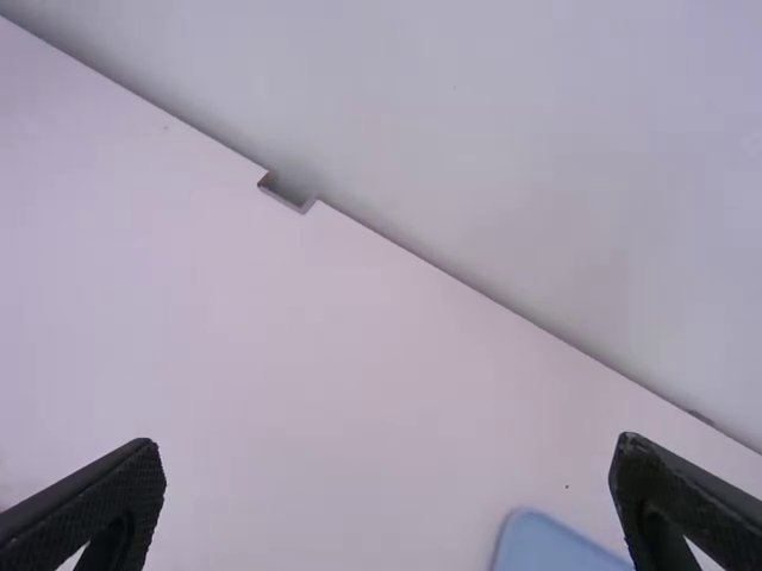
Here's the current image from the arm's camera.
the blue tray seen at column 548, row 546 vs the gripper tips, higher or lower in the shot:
lower
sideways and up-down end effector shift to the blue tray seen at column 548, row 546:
right: 5.9 in; down: 12.7 in
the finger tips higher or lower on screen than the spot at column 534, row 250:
lower
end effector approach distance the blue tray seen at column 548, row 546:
8.2 in
